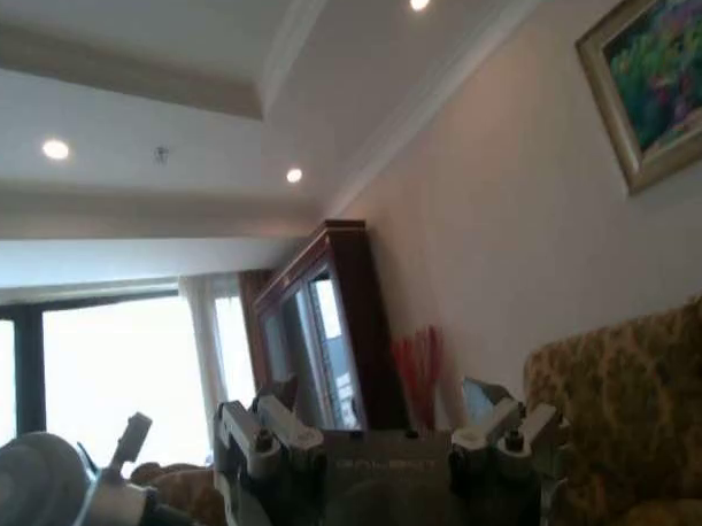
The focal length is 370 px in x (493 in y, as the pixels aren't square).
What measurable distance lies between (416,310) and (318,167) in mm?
1257

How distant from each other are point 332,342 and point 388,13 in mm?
1818

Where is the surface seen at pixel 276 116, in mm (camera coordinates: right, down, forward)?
(-501, -742, 2528)

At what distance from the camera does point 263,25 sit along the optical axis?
205.9 centimetres

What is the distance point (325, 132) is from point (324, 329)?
118.2cm

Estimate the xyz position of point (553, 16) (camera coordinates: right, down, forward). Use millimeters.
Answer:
(1107, -1011, 2014)

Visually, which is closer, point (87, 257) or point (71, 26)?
point (71, 26)

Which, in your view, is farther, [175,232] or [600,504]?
[175,232]

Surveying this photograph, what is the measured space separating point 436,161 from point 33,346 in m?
3.581

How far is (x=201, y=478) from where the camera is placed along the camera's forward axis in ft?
5.552

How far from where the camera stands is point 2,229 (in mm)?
2298

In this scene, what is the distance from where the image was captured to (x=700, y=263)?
1.552m

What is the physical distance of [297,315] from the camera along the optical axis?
3461mm

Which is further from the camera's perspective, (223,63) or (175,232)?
(175,232)

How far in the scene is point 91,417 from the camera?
3.368 metres

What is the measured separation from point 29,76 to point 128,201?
108.4 cm

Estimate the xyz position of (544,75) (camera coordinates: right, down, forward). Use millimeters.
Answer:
(1080, -788, 2059)

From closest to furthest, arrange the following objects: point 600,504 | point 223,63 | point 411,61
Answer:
point 600,504 < point 223,63 < point 411,61

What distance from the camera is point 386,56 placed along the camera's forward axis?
239.4 centimetres

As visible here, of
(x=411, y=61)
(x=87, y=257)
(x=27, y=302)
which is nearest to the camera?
(x=411, y=61)

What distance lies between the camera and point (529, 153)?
6.984ft

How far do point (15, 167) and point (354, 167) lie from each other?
2306 millimetres

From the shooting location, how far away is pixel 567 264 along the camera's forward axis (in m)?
1.970
